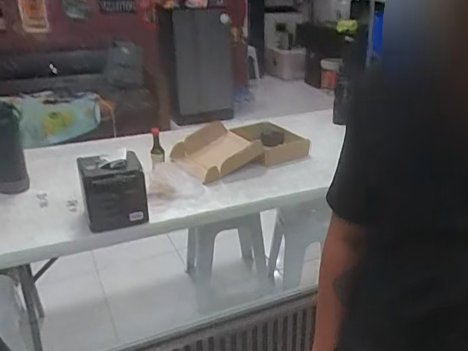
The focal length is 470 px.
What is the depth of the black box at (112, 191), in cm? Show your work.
Edges: (99, 155), (113, 230)
Actual size ~ 21.4 cm
Apparent size = sqrt((113 - 99)**2 + (230 - 155)**2) = 76 px
Distance from the camera = focal length * actual size / apparent size = 470 * 21.4 / 76 = 132.3 cm
